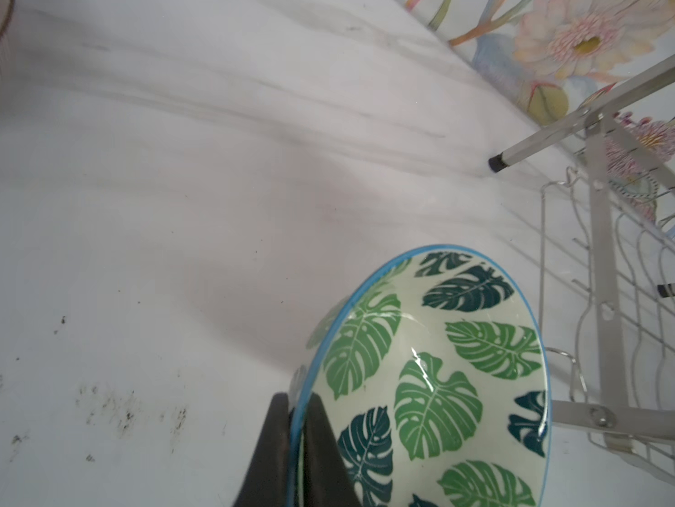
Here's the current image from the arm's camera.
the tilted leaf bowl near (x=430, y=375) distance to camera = 6 inches
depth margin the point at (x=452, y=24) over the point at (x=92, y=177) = 9 inches
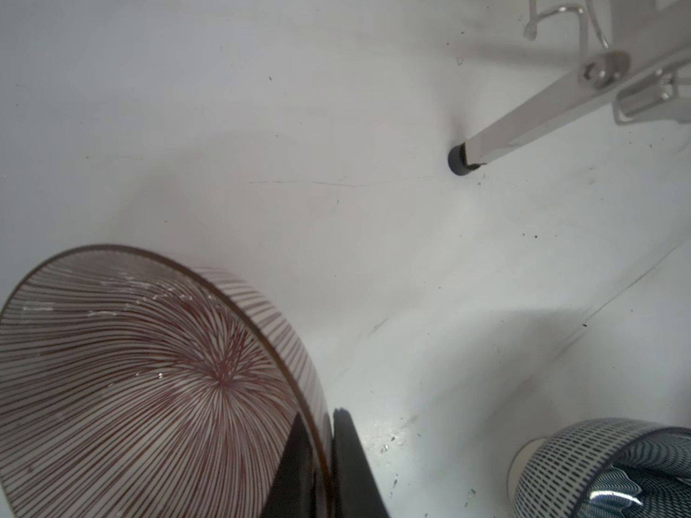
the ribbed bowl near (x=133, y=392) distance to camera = 5 inches
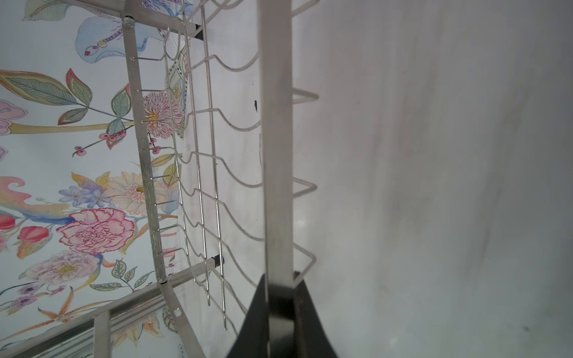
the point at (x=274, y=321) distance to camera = 3 inches
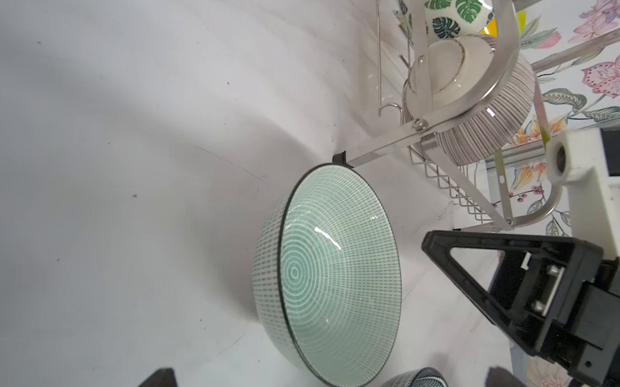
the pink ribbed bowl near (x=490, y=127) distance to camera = 10 inches
